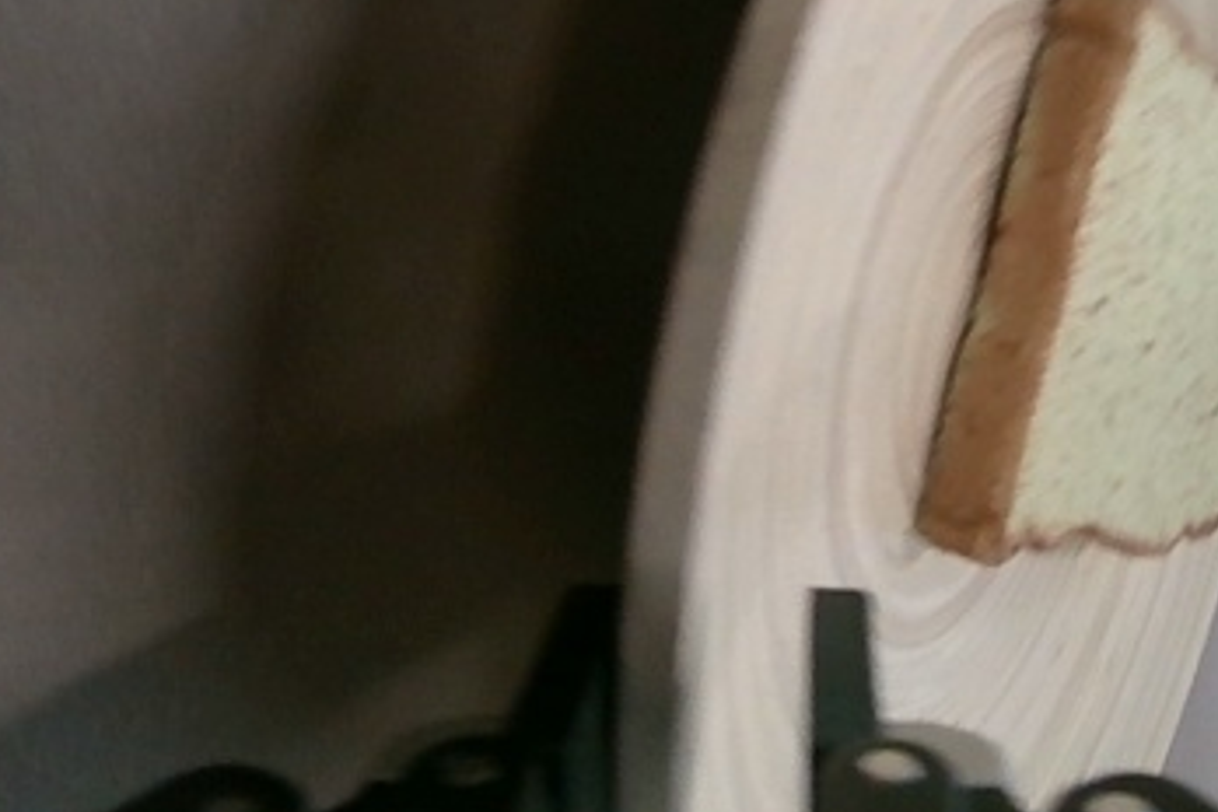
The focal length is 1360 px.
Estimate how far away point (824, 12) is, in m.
0.142
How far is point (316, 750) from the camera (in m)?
0.165
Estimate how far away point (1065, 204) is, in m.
0.249
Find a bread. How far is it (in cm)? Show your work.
Pixel: (1146, 281)
Endpoints: (1077, 535), (1205, 59)
Span in the image = √((1205 − 1077)² + (535 − 59)²) = 493 px
Actual span ≈ 10.3 cm
Depth = focal length × actual span ÷ span in the image = 1360 × 10.3 ÷ 493 = 28.4 cm
